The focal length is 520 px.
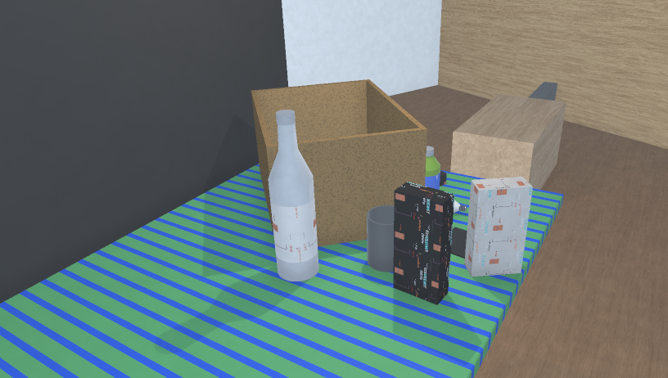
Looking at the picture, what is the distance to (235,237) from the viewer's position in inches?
42.06

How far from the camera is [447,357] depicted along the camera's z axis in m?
0.745

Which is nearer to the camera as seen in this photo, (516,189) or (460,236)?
(516,189)

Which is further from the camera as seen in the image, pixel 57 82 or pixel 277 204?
pixel 57 82

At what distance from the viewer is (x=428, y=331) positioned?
31.26 inches

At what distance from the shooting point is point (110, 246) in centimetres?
105.6

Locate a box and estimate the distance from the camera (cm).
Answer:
[422,240], 81.7 cm

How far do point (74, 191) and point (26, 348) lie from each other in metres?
0.322

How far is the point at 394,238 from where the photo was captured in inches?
33.47

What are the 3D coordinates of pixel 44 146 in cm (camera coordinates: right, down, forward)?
(-52.5, -7.8, 93.8)

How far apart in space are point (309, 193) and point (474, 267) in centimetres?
31.5

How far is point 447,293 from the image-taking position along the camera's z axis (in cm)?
87.4

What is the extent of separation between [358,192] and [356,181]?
0.025 meters

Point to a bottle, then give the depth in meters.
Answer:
(292, 205), 0.857 meters

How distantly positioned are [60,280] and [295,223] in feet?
1.518

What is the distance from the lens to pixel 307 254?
0.906 meters

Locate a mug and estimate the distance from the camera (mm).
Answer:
(381, 238), 910 mm

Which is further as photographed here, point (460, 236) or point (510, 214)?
point (460, 236)

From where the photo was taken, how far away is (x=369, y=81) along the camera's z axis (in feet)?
4.268

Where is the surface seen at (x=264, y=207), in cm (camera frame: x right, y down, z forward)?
(-16.0, 4.2, 118.5)
